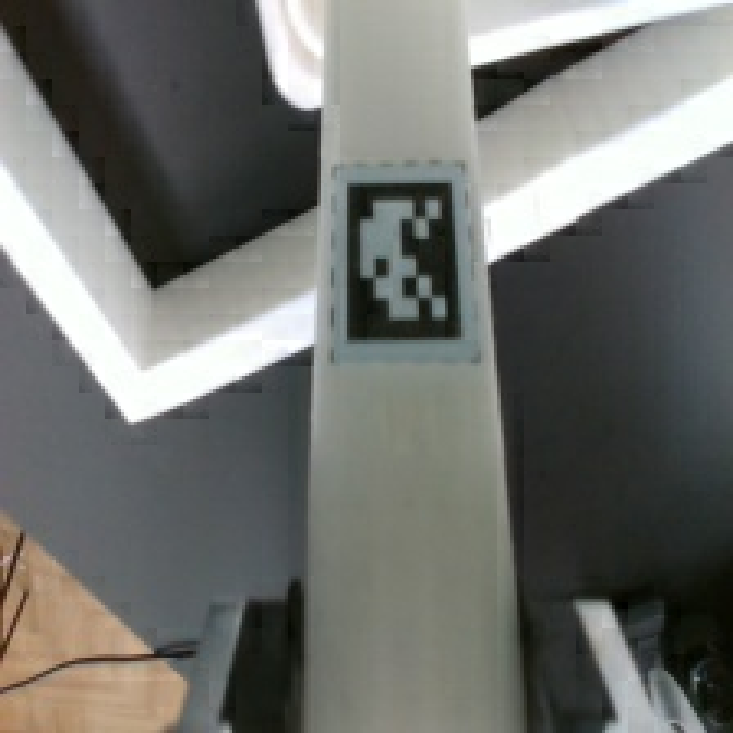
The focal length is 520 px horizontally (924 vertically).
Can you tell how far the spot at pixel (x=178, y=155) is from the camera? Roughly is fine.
229 millimetres
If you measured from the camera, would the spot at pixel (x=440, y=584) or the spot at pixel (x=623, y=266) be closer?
The spot at pixel (x=440, y=584)
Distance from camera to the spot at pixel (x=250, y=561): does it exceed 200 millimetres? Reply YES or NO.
YES
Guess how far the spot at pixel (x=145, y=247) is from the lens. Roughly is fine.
251 millimetres
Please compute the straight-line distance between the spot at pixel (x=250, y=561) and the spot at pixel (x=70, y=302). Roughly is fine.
213 millimetres
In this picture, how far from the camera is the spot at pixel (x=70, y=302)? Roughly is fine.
222 millimetres
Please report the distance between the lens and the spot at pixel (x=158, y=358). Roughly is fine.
247 millimetres
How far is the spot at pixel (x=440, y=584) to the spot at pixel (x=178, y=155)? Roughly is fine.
193 millimetres
